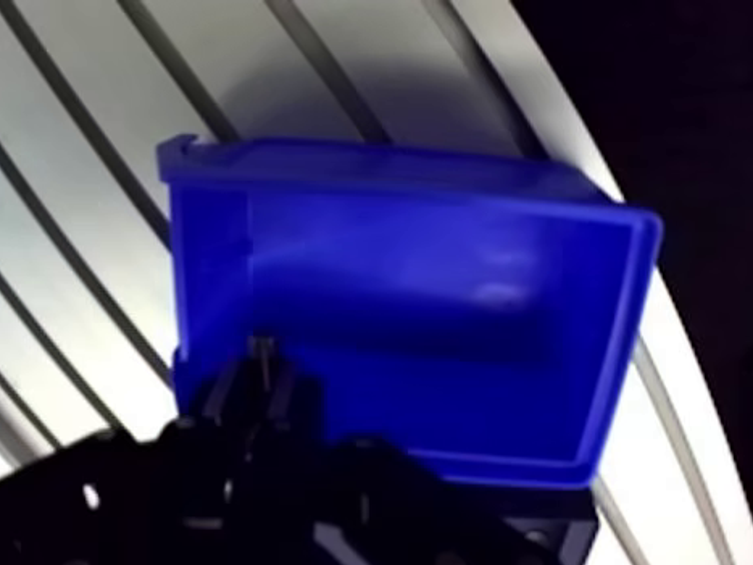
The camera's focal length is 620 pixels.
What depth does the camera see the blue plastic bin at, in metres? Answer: 0.264 m
